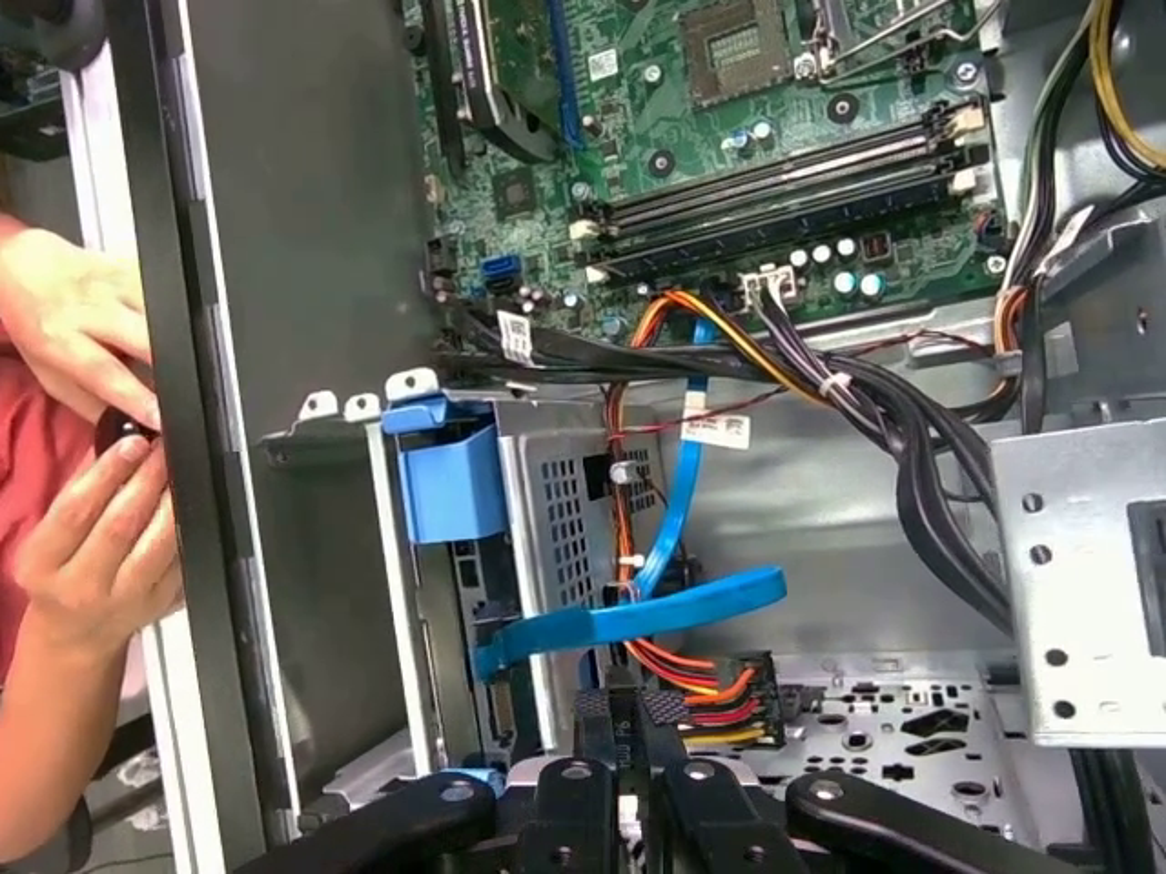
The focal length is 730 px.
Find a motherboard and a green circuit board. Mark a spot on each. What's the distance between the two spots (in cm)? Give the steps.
Motherboard: at (625, 150), depth ≈ 32.0 cm
Green circuit board: at (642, 53), depth ≈ 31.5 cm
Difference in the image plane ≈ 4.1 cm
Depth difference = 32.0 - 31.5 = 0.5 cm
Straight-line distance = √(difference in the image plane² + depth difference²) = √(4.1² + 0.5²) = 4.1 cm
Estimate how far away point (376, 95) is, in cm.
33.3
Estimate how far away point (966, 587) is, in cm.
17.7
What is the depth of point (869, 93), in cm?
28.0
